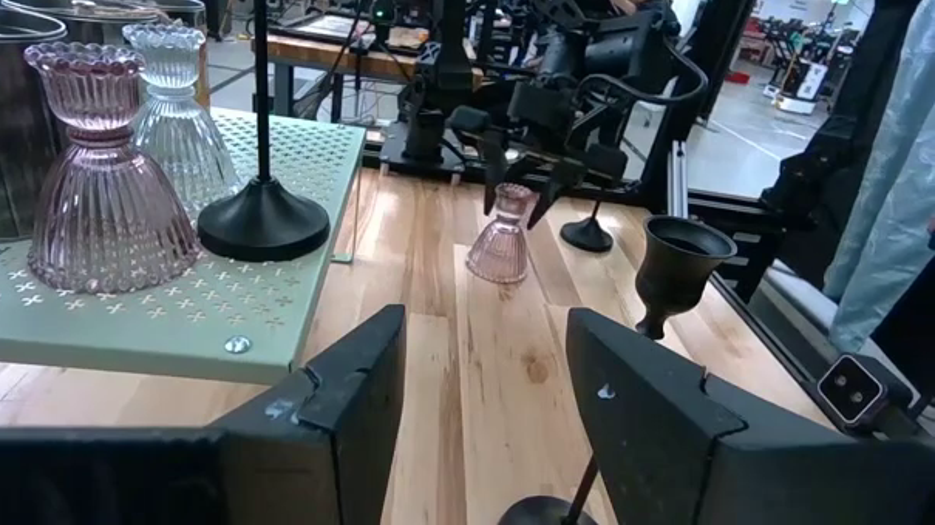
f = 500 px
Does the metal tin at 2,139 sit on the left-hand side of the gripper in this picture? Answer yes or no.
yes
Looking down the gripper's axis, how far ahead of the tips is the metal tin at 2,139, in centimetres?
12.1
